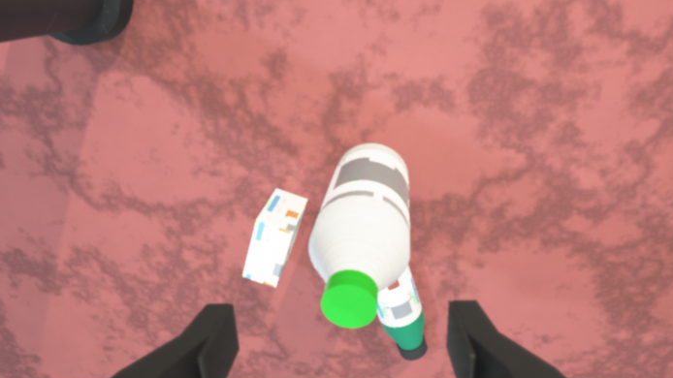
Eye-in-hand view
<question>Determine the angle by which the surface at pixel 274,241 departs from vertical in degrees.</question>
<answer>90</answer>
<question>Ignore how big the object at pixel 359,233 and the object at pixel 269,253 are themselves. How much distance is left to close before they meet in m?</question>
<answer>0.031</answer>
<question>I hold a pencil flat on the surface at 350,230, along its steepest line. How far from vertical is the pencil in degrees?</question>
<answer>30</answer>
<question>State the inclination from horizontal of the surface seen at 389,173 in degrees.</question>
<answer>90</answer>
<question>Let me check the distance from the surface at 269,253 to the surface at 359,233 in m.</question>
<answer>0.129</answer>
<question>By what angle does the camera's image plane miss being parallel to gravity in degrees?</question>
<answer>63</answer>
